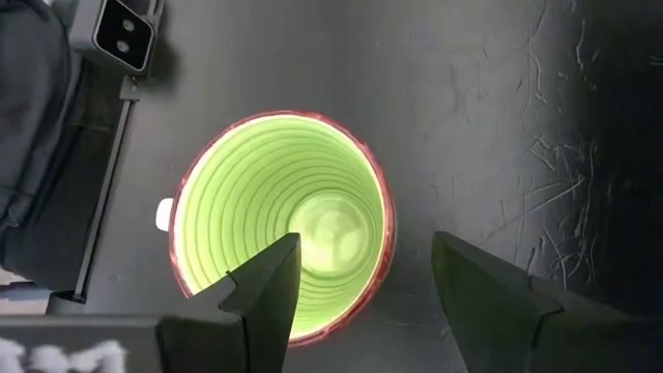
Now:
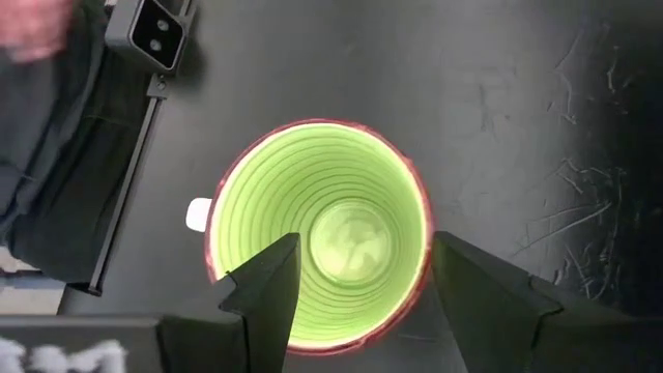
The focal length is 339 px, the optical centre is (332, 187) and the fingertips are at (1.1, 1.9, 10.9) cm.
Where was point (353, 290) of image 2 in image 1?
[330, 281]
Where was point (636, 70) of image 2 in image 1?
[604, 44]
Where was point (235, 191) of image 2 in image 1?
[199, 188]
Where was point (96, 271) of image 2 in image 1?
[80, 279]
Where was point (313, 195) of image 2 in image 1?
[287, 188]
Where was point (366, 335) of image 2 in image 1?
[330, 323]
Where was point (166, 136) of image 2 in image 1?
[141, 138]
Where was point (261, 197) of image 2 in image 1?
[229, 193]
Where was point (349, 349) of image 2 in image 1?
[316, 339]
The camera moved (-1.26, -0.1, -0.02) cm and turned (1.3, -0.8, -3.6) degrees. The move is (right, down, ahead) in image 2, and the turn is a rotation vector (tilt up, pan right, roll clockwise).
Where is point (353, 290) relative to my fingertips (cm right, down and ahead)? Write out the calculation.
In image 1: (330, 281)
Lens distortion: small
With the camera's turn undone = (330, 281) rotated by (-1.3, 0.8, 3.6) degrees = (329, 289)
Disparity in x = 329 - 353 = -24 px
Pixels from centre = 329 - 332 = -3 px
Depth = (focal length * move right - pixels from centre * move ahead) / disparity = (339 * (-1.26) - (-3) * (-0.02)) / (-24) = (-427.14 - 0.06) / (-24) = -427.2 / (-24) = 17.8 cm
Right of the camera = (x - centre x) * depth / focal length = (353 - 332) * 17.8 / 339 = 1.1 cm
Down from the camera = (y - centre y) * depth / focal length = (290 - 187) * 17.8 / 339 = 5.4 cm
From the fingertips = (right, down, depth) - fingertips = (1.1, 5.4, 17.8) - (1.1, 1.9, 10.9) = (0.0, 3.5, 6.9) cm
Would closing now pinch that exact spot? no
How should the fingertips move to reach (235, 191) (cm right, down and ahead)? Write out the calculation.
In image 1: (199, 188)
Lens distortion: small
With the camera's turn undone = (199, 188) rotated by (-1.3, 0.8, 3.6) degrees = (204, 188)
Disparity in x = 204 - 235 = -31 px
Pixels from centre = 204 - 332 = -128 px
Depth = (focal length * move right - pixels from centre * move ahead) / disparity = (339 * (-1.26) - (-128) * (-0.02)) / (-31) = (-427.14 - 2.56) / (-31) = -429.7 / (-31) = 13.9 cm
Right of the camera = (x - centre x) * depth / focal length = (235 - 332) * 13.9 / 339 = -4.0 cm
Down from the camera = (y - centre y) * depth / focal length = (191 - 187) * 13.9 / 339 = 0.2 cm
From the fingertips = (right, down, depth) - fingertips = (-4.0, 0.2, 13.9) - (1.1, 1.9, 10.9) = (-5.1, -1.7, 3.0) cm
Would closing now pinch that exact spot? no
